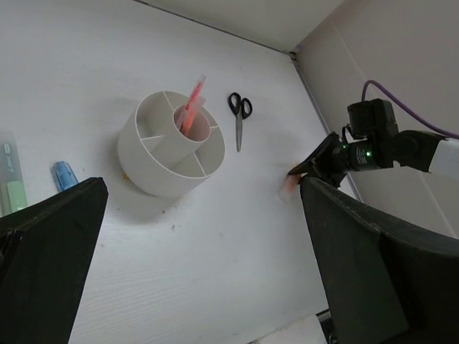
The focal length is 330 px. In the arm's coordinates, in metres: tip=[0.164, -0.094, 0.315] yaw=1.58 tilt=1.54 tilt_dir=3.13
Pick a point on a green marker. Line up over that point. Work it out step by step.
Green marker: at (7, 155)
Where the gripper would land: (57, 304)
Error right in the image ≈ -0.104 m
Error up in the image ≈ 0.154 m
Image right, in the arm's axes = (cos(yaw), sin(yaw)) = (cos(1.58), sin(1.58)) = (-0.009, 1.000)
Image up, in the arm's axes = (-sin(yaw), cos(yaw)) = (-1.000, -0.009)
Move = error right * image right + error up * image up = -0.104 * (-0.009, 1.000) + 0.154 * (-1.000, -0.009) = (-0.153, -0.105) m
Target = tip + move = (0.164, -0.094) + (-0.153, -0.105) = (0.011, -0.199) m
Distance to move = sqrt((-0.153)^2 + (-0.105)^2) = 0.186 m
Lined up already (within 0.02 m)? 0.186 >= 0.02, so no
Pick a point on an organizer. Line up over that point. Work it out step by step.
Organizer: at (175, 155)
Where the gripper would land: (57, 304)
Error right in the image ≈ 0.093 m
Error up in the image ≈ 0.192 m
Image right, in the arm's axes = (cos(yaw), sin(yaw)) = (cos(1.58), sin(1.58)) = (-0.009, 1.000)
Image up, in the arm's axes = (-sin(yaw), cos(yaw)) = (-1.000, -0.009)
Move = error right * image right + error up * image up = 0.093 * (-0.009, 1.000) + 0.192 * (-1.000, -0.009) = (-0.193, 0.091) m
Target = tip + move = (0.164, -0.094) + (-0.193, 0.091) = (-0.029, -0.003) m
Distance to move = sqrt((-0.193)^2 + 0.091^2) = 0.213 m
Lined up already (within 0.02 m)? 0.213 >= 0.02, so no
